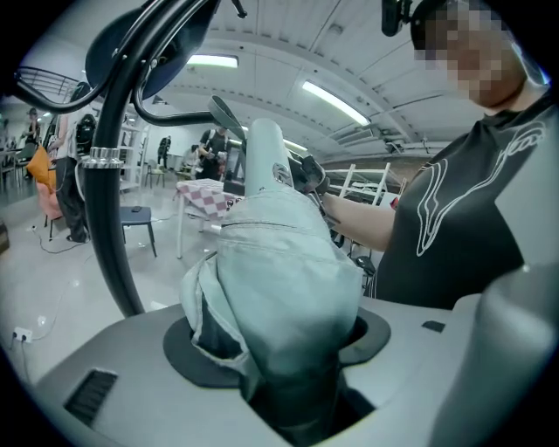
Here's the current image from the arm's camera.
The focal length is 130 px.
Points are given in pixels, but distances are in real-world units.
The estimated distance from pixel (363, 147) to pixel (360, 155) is 0.5 m.
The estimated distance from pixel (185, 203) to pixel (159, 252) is 0.6 m.
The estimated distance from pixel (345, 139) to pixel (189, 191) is 3.4 m.
